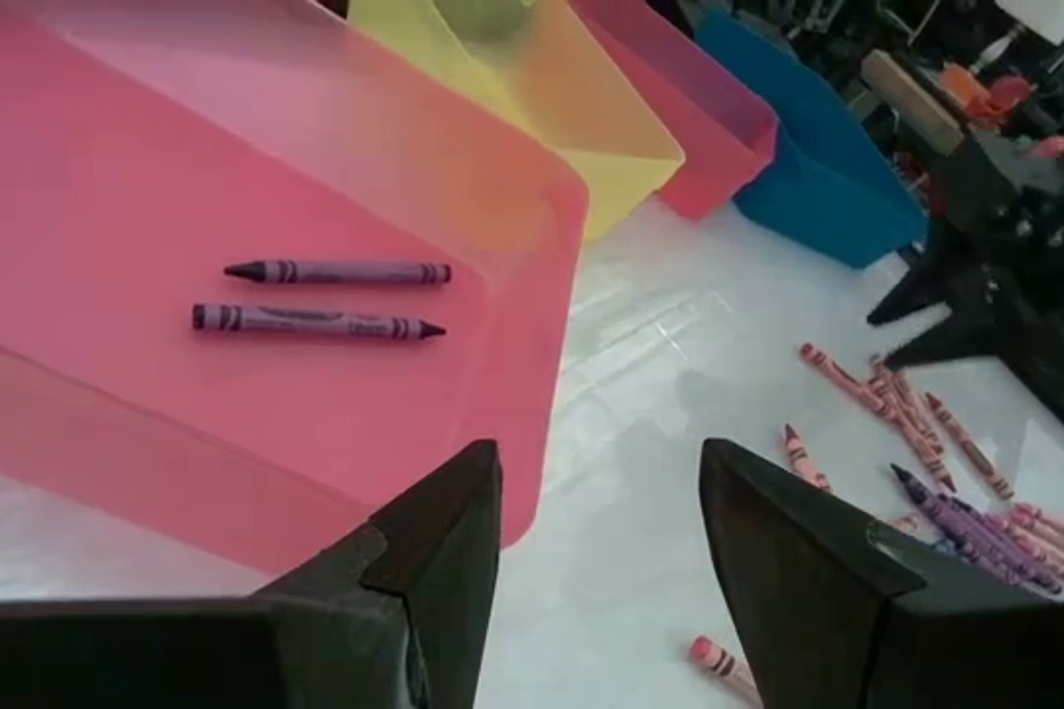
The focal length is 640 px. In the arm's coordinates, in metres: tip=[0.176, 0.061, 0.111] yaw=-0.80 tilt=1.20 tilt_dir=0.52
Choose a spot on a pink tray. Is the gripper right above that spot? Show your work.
Pink tray: at (201, 178)
Spot straight below the gripper: (358, 674)
Offset right in the image ≈ -0.105 m
Offset up in the image ≈ 0.170 m
Image right, in the arm's axes = (cos(yaw), sin(yaw)) = (cos(-0.80), sin(-0.80)) = (0.697, -0.717)
Image up, in the arm's axes = (-sin(yaw), cos(yaw)) = (0.717, 0.697)
Move = offset right × image right + offset up × image up = -0.105 × (0.697, -0.717) + 0.170 × (0.717, 0.697) = (0.049, 0.194) m
New position = tip + move = (0.176, 0.061) + (0.049, 0.194) = (0.225, 0.255) m
Distance to move = √(0.049² + 0.194²) = 0.200 m
Lined up (within 0.02 m)? 0.200 ≥ 0.02, so no
